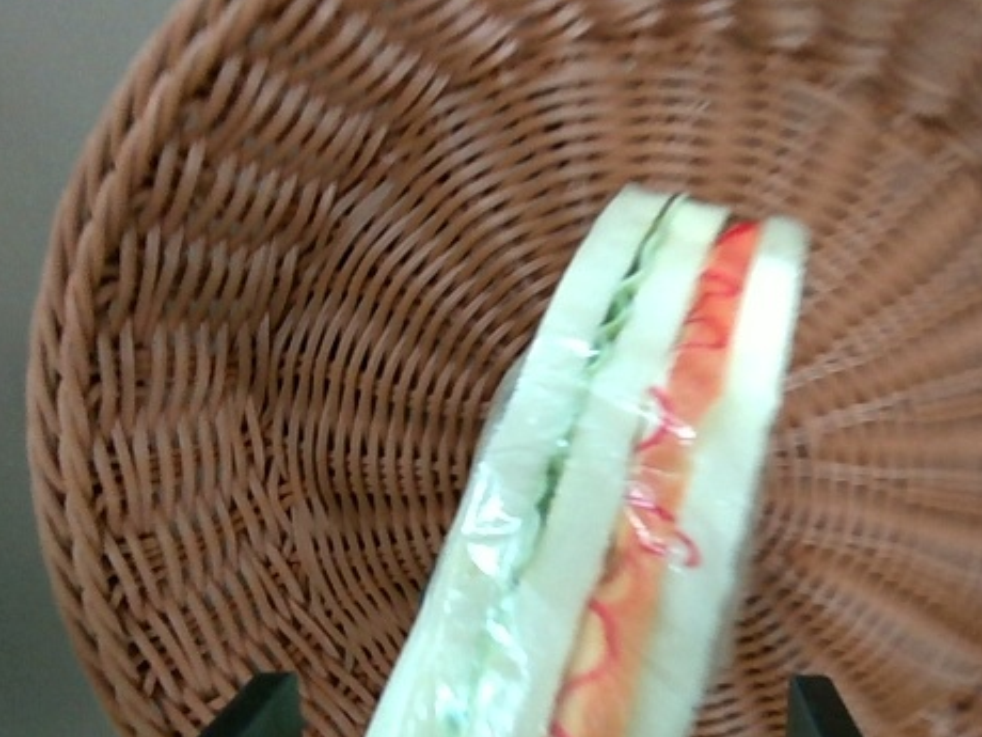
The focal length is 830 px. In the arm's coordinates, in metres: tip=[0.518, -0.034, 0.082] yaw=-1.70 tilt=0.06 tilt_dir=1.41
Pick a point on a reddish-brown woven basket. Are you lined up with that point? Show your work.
Reddish-brown woven basket: pixel (338, 186)
Going straight down, the gripper lands at: (550, 688)
Error right in the picture ≈ -0.060 m
Error up in the picture ≈ 0.104 m
Picture right, in the arm's axes = (cos(yaw), sin(yaw)) = (cos(-1.70), sin(-1.70)) = (-0.129, -0.992)
Picture up, in the arm's axes = (-sin(yaw), cos(yaw)) = (0.992, -0.129)
Move = error right × picture right + error up × picture up = -0.060 × (-0.129, -0.992) + 0.104 × (0.992, -0.129) = (0.111, 0.046) m
New position = tip + move = (0.518, -0.034) + (0.111, 0.046) = (0.629, 0.012) m
Length of the move = √(0.111² + 0.046²) = 0.120 m
Lined up (within 0.02 m)? 0.120 ≥ 0.02, so no
